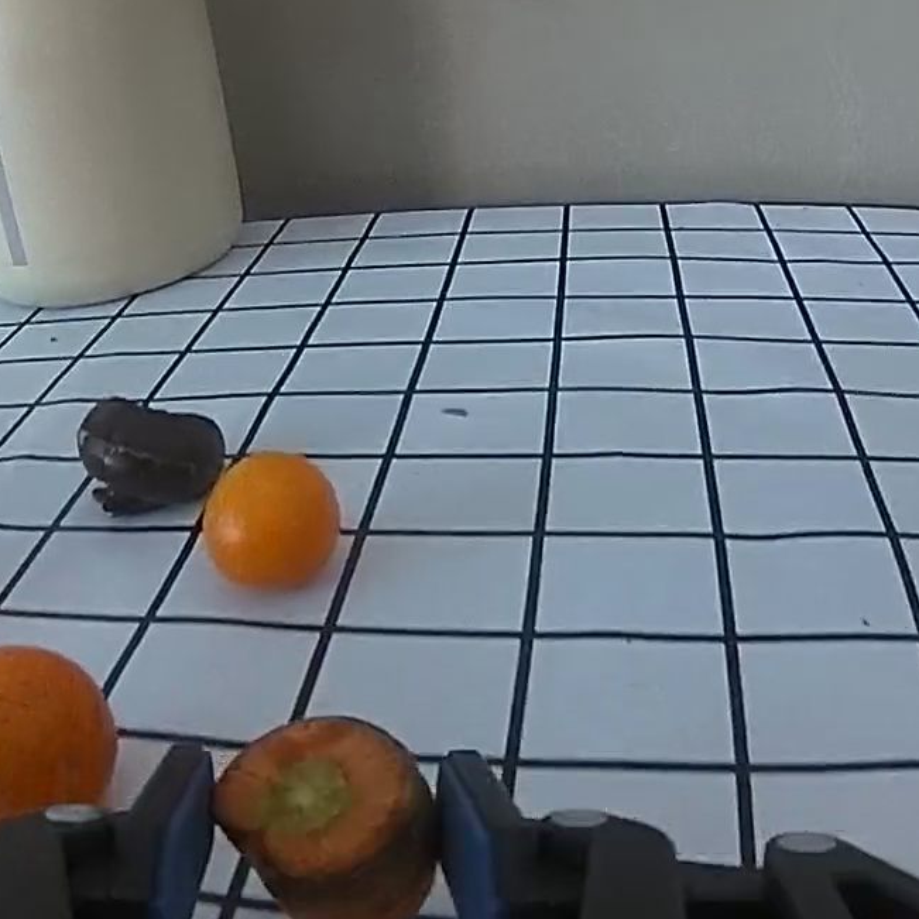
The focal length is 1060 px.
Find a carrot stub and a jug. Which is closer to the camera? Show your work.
Carrot stub: at (323, 803), depth ~ 12.5 cm
Jug: at (72, 58), depth ~ 40.5 cm
Compare the depths: 12.5 < 40.5
Closer to the camera: carrot stub
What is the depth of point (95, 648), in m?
0.258
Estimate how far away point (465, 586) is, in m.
0.257
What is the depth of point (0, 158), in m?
0.425
